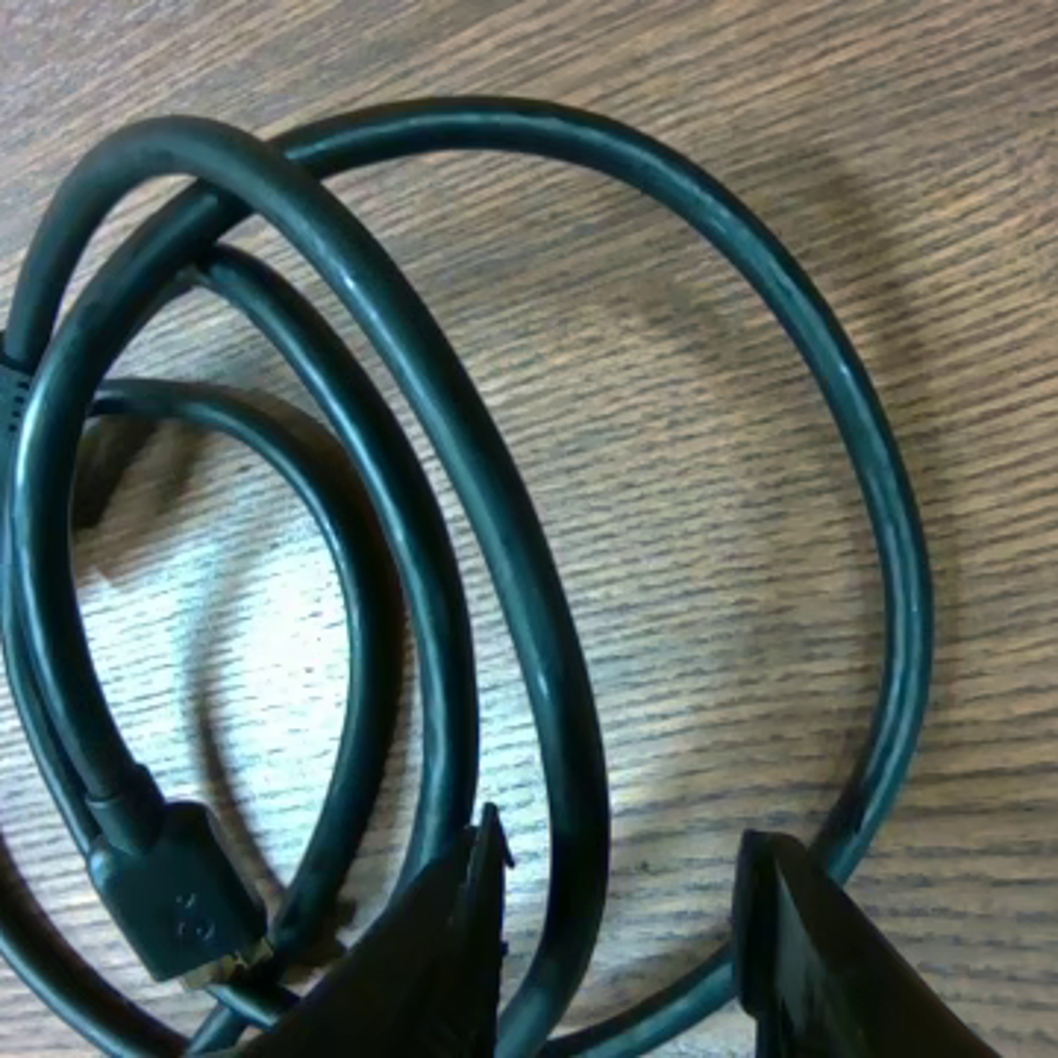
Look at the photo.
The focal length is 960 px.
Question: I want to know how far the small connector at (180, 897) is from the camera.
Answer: roughly 12.4 cm

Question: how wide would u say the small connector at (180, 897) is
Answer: roughly 1.6 cm

